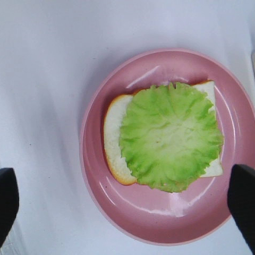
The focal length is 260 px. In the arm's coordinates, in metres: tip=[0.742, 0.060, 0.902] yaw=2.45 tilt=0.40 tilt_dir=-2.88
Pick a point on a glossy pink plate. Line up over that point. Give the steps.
Glossy pink plate: pixel (167, 230)
Where the gripper would land: (85, 141)
Gap right in the picture ≈ 0.092 m
Gap up in the picture ≈ -0.102 m
Picture right, in the arm's axes = (cos(yaw), sin(yaw)) = (cos(2.45), sin(2.45)) = (-0.770, 0.638)
Picture up, in the arm's axes = (-sin(yaw), cos(yaw)) = (-0.638, -0.770)
Move = gap right × picture right + gap up × picture up = 0.092 × (-0.770, 0.638) + (-0.102) × (-0.638, -0.770) = (-0.006, 0.137) m
New position = tip + move = (0.742, 0.060) + (-0.006, 0.137) = (0.736, 0.197) m
Distance to move = √((-0.006)² + 0.137²) = 0.137 m
Lined up before moving (within 0.02 m)? 0.137 ≥ 0.02, so no
